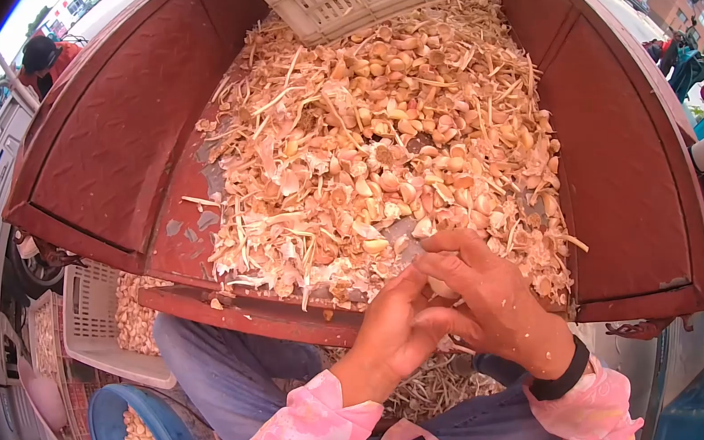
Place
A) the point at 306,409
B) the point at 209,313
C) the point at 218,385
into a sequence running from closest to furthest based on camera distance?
the point at 306,409 → the point at 209,313 → the point at 218,385

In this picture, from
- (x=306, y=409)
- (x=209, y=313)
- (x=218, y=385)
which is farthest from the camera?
(x=218, y=385)

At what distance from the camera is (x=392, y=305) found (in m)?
0.213

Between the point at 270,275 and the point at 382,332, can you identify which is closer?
the point at 382,332

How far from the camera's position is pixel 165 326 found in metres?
0.324

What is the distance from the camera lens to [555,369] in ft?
0.509

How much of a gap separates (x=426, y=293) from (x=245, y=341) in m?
0.338

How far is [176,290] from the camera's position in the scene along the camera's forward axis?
31.5cm

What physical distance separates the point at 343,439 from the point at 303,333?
0.437 feet

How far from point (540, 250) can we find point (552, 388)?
0.195 metres

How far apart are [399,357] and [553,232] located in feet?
0.955

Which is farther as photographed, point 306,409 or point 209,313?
point 209,313

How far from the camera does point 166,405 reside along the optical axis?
0.363 m

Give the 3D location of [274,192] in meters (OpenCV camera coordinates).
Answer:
(-0.090, -0.032, 0.309)

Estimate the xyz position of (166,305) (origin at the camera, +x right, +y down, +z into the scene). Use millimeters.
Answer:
(-242, 103, 285)

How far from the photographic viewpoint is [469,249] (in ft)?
0.650

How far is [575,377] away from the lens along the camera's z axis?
0.483ft

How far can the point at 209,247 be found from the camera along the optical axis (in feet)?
1.040

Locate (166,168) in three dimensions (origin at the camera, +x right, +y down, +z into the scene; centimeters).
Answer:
(-27.2, -8.2, 33.3)

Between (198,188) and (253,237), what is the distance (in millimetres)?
137

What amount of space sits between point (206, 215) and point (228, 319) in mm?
142

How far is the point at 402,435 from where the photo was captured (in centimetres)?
30.2
